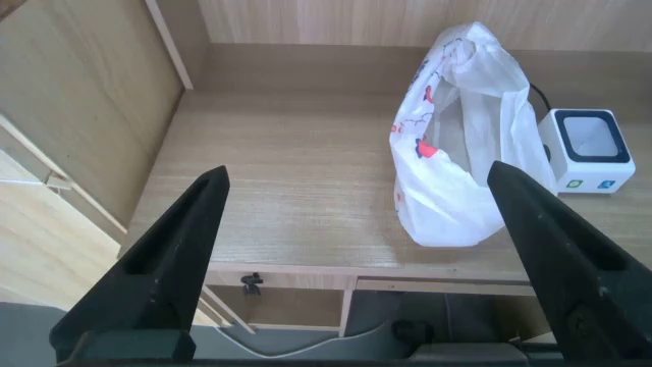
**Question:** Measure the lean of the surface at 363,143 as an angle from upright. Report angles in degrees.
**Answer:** around 90 degrees

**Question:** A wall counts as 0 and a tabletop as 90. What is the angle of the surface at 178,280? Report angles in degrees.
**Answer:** around 4 degrees

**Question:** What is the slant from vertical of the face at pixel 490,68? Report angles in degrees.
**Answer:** around 44 degrees

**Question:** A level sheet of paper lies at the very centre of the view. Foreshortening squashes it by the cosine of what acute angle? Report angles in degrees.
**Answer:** around 35 degrees

